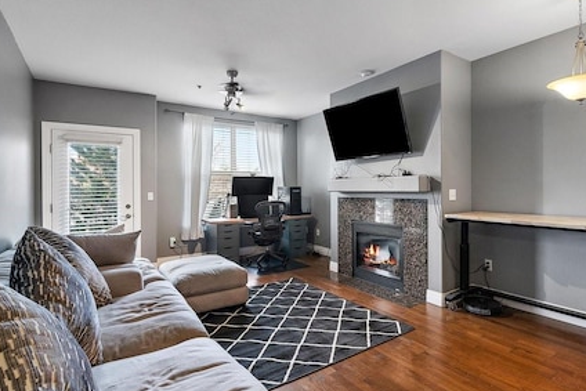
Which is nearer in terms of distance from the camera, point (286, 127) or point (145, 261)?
point (145, 261)

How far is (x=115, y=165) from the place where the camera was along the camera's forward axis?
4.78 meters

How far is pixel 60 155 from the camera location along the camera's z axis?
4.47m

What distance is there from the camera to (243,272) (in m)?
3.40

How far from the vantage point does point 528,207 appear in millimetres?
3017

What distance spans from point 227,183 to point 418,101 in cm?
359

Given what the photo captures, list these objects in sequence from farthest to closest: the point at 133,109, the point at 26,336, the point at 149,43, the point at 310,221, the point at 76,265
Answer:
the point at 310,221 > the point at 133,109 > the point at 149,43 > the point at 76,265 > the point at 26,336

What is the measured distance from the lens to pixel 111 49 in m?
3.37

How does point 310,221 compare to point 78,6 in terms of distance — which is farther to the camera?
point 310,221

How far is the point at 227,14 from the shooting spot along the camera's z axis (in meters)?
2.61

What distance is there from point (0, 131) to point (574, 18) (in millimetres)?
4644

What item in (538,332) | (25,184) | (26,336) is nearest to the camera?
(26,336)

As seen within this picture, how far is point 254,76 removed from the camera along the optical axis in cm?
405

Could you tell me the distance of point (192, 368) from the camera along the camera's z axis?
1.47 metres

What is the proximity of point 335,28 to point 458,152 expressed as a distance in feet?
5.98

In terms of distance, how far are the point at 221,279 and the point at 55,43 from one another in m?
2.70

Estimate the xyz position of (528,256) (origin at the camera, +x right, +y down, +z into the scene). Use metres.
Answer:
(2.29, 0.58, 2.99)

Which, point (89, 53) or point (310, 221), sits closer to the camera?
point (89, 53)

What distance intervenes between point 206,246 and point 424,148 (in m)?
3.76

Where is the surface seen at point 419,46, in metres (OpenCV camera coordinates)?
(1.25, -1.46, 3.08)

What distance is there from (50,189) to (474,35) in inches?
201

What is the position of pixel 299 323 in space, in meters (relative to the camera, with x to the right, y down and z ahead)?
(0.08, 1.13, 2.97)

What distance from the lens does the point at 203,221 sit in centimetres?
550
